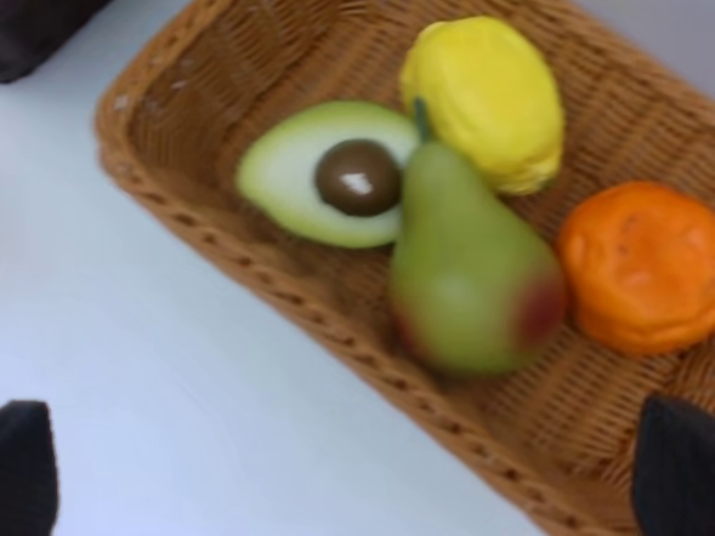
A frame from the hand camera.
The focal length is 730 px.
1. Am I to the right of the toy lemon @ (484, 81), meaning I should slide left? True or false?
false
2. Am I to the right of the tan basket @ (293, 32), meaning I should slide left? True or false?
true
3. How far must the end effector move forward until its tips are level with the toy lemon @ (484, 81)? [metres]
roughly 0.210 m
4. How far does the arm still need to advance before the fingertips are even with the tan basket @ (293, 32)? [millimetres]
roughly 273 mm
